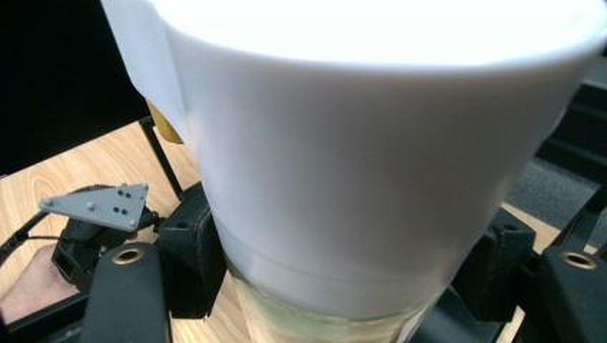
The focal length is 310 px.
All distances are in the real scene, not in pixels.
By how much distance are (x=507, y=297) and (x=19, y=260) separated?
1.619ft

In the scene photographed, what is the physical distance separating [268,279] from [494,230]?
0.053 meters

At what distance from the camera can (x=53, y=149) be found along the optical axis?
1033 millimetres

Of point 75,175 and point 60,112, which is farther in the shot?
point 60,112

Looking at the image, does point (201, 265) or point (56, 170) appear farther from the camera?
point (56, 170)

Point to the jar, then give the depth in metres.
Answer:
(358,143), 0.039 metres

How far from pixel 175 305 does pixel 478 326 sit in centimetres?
29.6

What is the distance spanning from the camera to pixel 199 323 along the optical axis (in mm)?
296

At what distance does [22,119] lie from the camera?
934 millimetres

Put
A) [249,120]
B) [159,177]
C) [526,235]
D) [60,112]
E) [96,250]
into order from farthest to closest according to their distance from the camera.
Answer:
1. [60,112]
2. [159,177]
3. [96,250]
4. [526,235]
5. [249,120]

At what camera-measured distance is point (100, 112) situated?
3.628ft

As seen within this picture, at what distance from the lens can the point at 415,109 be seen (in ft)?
0.118

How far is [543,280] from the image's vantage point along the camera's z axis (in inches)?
2.47

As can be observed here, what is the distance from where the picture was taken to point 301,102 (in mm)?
37

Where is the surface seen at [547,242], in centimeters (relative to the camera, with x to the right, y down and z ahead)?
(27.8, 8.1, 35.0)

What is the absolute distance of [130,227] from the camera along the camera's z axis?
261mm

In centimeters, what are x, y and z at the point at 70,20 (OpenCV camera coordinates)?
(-69.7, -45.3, 92.8)

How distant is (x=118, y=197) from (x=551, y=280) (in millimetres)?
293
